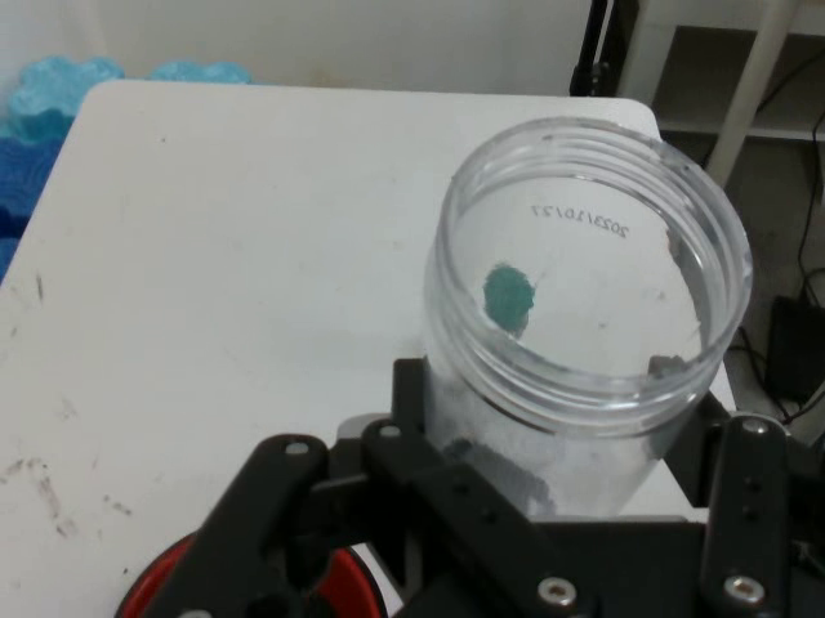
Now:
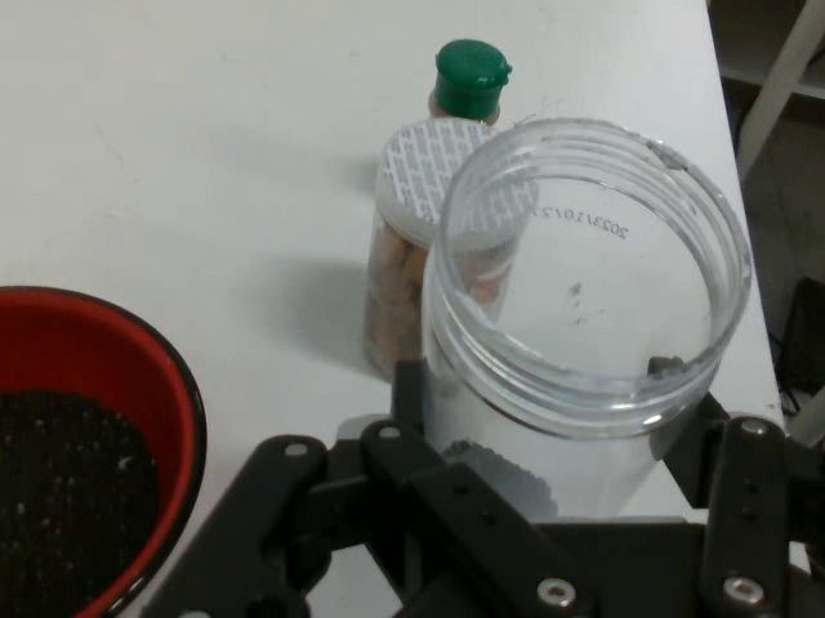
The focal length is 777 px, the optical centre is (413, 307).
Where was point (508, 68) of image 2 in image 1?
[532, 289]
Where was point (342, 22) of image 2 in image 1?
[382, 214]
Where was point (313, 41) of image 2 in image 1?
[365, 236]
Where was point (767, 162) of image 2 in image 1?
[732, 188]
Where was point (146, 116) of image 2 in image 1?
[257, 328]
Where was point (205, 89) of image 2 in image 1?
[294, 295]
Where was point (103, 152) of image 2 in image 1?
[234, 366]
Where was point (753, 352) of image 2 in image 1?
hidden
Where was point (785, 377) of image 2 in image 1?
[772, 389]
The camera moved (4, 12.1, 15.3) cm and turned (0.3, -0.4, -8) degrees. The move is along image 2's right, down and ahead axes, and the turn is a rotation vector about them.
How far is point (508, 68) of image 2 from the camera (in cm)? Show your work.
Match in image 1: (532, 289)
Lens distortion: small
Corrected for the turn = (532, 289) rotated by (-0.3, 0.4, 8) degrees = (539, 310)
Disparity in y = 310 - 68 = 242 px
Pixels from centre = 310 - 307 = 3 px
Depth = (focal length * move down - pixels from centre * move ahead) / disparity = (777 * 12.1 - 3 * 15.3) / 242 = (9401.7 - 45.9) / 242 = 9355.8 / 242 = 38.7 cm
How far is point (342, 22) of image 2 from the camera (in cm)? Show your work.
Match in image 1: (382, 214)
Lens distortion: small
Corrected for the turn = (382, 214) rotated by (-0.3, 0.4, 8) degrees = (400, 215)
Disparity in y = 215 - 22 = 193 px
Pixels from centre = 215 - 307 = -92 px
Depth = (focal length * move down - pixels from centre * move ahead) / disparity = (777 * 12.1 - (-92) * 15.3) / 193 = (9401.7 - (-1407.6)) / 193 = 10809.3 / 193 = 56.0 cm
